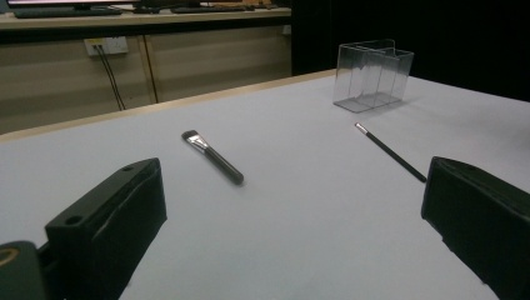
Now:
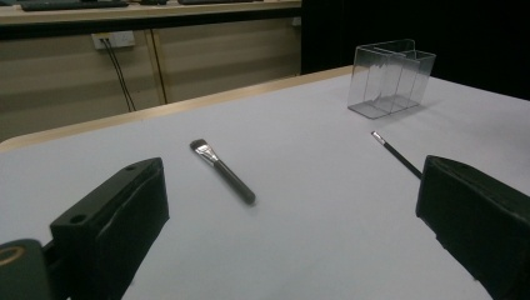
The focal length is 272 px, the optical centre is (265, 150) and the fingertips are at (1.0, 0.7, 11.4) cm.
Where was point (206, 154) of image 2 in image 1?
[198, 143]
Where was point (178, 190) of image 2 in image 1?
[169, 174]
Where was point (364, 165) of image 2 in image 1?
[348, 152]
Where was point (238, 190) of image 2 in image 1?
[227, 172]
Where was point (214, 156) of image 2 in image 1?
[205, 145]
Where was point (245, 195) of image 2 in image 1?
[234, 176]
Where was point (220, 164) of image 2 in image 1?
[211, 151]
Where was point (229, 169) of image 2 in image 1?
[219, 155]
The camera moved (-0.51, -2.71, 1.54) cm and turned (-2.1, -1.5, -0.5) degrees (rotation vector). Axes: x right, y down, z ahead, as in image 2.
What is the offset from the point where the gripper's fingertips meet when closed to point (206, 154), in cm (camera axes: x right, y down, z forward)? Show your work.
Match in image 1: (198, 143)
Lens distortion: small
Corrected for the turn = (198, 143) rotated by (2.1, 1.5, 0.5) degrees = (206, 133)
Shift in y = 133 - 154 = -21 px
Pixels from centre = 133 - 150 = -17 px
Depth = (focal length * move down - pixels from centre * move ahead) / shift = (272 * (-2.71) - (-17) * 1.54) / (-21) = (-737.12 - (-26.18)) / (-21) = -710.94 / (-21) = 33.9 cm
Right of the camera = (x - centre x) * depth / focal length = (206 - 265) * 33.9 / 272 = -7.4 cm
Down from the camera = (y - centre y) * depth / focal length = (154 - 150) * 33.9 / 272 = 0.5 cm
From the fingertips = (right, down, depth) - fingertips = (-7.4, 0.5, 33.9) - (1.0, 0.7, 11.4) = (-8.4, -0.2, 22.5) cm
Would closing now pinch that exact spot? no
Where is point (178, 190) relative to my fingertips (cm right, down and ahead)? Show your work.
Match in image 1: (169, 174)
Lens distortion: small
Corrected for the turn = (169, 174) rotated by (2.1, 1.5, 0.5) degrees = (177, 163)
Shift in y = 163 - 190 = -27 px
Pixels from centre = 163 - 150 = 13 px
Depth = (focal length * move down - pixels from centre * move ahead) / shift = (272 * (-2.71) - 13 * 1.54) / (-27) = (-737.12 - 20.02) / (-27) = -757.14 / (-27) = 28.0 cm
Right of the camera = (x - centre x) * depth / focal length = (178 - 265) * 28.0 / 272 = -9.0 cm
Down from the camera = (y - centre y) * depth / focal length = (190 - 150) * 28.0 / 272 = 4.1 cm
From the fingertips = (right, down, depth) - fingertips = (-9.0, 4.1, 28.0) - (1.0, 0.7, 11.4) = (-10.0, 3.4, 16.6) cm
Would closing now pinch that exact spot? no
